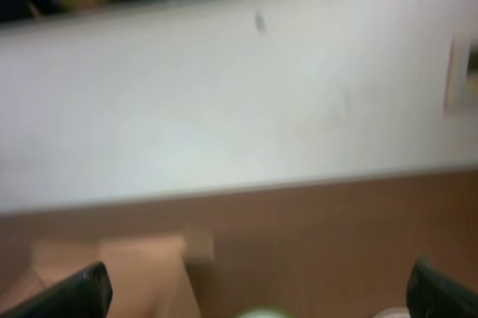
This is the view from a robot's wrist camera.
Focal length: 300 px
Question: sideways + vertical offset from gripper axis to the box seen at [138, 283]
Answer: left 15.2 centimetres, down 21.7 centimetres

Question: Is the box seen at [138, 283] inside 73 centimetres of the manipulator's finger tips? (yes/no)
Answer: yes

